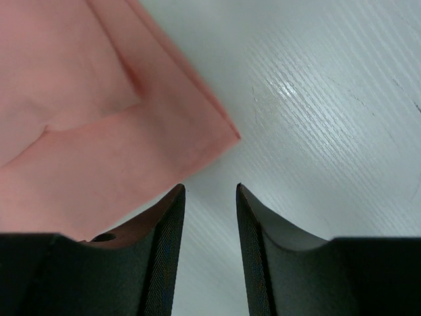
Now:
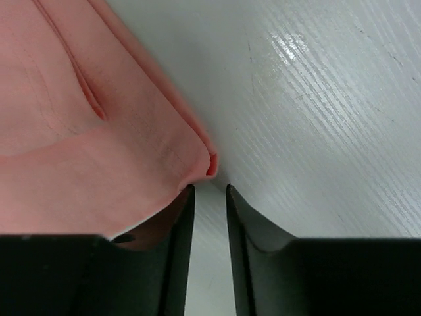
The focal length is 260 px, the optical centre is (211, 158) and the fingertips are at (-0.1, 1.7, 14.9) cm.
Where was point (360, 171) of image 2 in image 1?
[340, 183]
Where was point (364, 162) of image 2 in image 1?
[342, 176]
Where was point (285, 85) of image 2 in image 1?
[280, 118]
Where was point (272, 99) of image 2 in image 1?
[270, 128]
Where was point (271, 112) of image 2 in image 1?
[269, 138]
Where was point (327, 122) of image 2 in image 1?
[312, 145]
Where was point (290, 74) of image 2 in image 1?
[283, 110]
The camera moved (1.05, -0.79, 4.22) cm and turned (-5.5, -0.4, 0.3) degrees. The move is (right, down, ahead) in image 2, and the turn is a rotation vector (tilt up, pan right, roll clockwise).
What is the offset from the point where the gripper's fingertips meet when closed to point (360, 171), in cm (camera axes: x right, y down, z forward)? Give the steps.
In image 1: (340, 183)
Lens distortion: small
Corrected for the turn = (340, 183) rotated by (5.5, 0.4, -0.3) degrees = (342, 157)
Parallax in x = 342 - 360 = -18 px
Pixels from centre = 342 - 211 = 131 px
Depth = (focal length * move right - pixels from centre * move ahead) / parallax = (260 * 1.05 - 131 * 4.22) / (-18) = (273 - 552.82) / (-18) = -279.82 / (-18) = 15.5 cm
Right of the camera ~ 9.0 cm
Down from the camera ~ 0.8 cm
Offset = (right, down, depth) - fingertips = (9.0, 0.8, 15.5) - (-0.1, 1.7, 14.9) = (9.1, -0.9, 0.6) cm
Would closing now pinch that exact spot? no
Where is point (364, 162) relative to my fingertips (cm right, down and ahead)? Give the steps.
In image 1: (342, 176)
Lens distortion: small
Corrected for the turn = (342, 176) rotated by (5.5, 0.4, -0.3) degrees = (344, 150)
Parallax in x = 344 - 364 = -20 px
Pixels from centre = 344 - 211 = 133 px
Depth = (focal length * move right - pixels from centre * move ahead) / parallax = (260 * 1.05 - 133 * 4.22) / (-20) = (273 - 561.26) / (-20) = -288.26 / (-20) = 14.4 cm
Right of the camera = (x - centre x) * depth / focal length = (364 - 211) * 14.4 / 260 = 8.5 cm
Down from the camera = (y - centre y) * depth / focal length = (162 - 158) * 14.4 / 260 = 0.2 cm
Offset = (right, down, depth) - fingertips = (8.5, 0.2, 14.4) - (-0.1, 1.7, 14.9) = (8.6, -1.5, -0.5) cm
Would closing now pinch that exact spot? no
